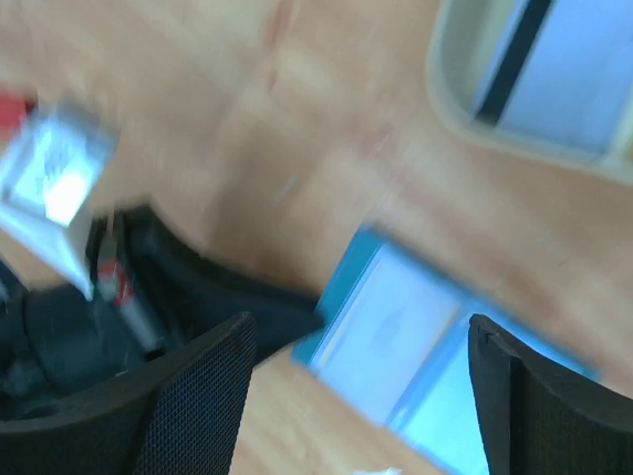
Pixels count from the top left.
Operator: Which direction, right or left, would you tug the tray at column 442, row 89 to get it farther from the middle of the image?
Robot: right
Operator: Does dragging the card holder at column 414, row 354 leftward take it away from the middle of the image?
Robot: no
